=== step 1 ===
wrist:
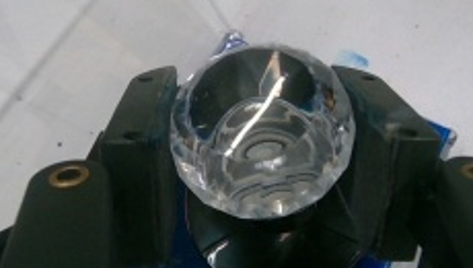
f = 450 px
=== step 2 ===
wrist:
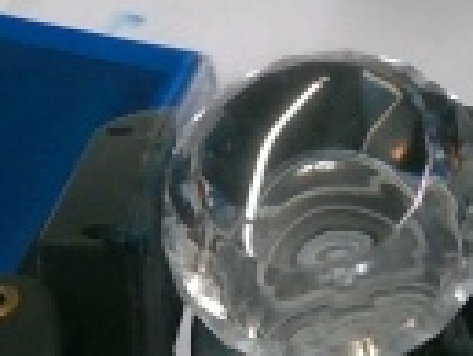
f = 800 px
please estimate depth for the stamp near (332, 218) about 75 millimeters
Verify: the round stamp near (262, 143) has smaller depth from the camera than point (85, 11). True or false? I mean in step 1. true
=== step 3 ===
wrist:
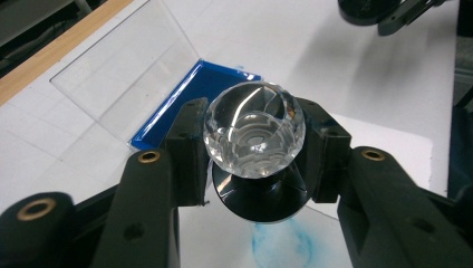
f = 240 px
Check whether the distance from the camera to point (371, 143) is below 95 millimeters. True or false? false
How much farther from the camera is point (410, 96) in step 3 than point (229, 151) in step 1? 170 millimeters
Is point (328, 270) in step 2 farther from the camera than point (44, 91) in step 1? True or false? false
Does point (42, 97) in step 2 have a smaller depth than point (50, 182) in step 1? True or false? false
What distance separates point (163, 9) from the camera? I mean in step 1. about 195 millimeters
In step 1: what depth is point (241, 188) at about 84 millimeters
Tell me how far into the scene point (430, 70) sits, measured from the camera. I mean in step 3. about 267 millimeters
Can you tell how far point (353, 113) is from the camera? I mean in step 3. about 248 millimeters
